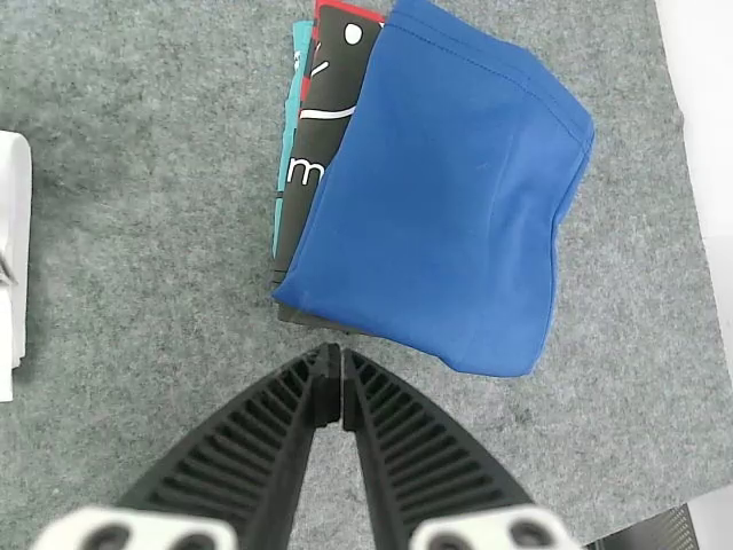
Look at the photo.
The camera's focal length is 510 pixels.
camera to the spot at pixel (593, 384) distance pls The depth is 38.0 centimeters.
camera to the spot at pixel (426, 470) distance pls The depth is 9.0 centimeters.
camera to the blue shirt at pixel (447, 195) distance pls The depth is 26.7 centimeters.
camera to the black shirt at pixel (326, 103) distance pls The depth is 27.8 centimeters.
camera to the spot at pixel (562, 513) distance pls The depth is 36.3 centimeters.
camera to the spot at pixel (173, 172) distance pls The depth is 29.8 centimeters.
